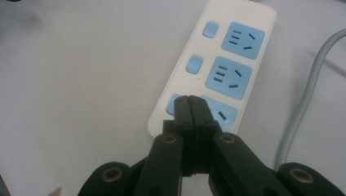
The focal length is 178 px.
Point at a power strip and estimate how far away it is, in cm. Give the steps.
Pixel: (179, 82)
Edge pixels: (179, 60), (252, 86)
Apparent span = √((252 - 179)² + (86 - 60)²) = 77 px
Real span ≈ 6.9 cm
Distance = focal length × real span / apparent span = 178 × 6.9 / 77 = 16.0 cm
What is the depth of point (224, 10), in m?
0.180
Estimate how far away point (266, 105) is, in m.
0.176
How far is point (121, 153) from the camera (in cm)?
17.0
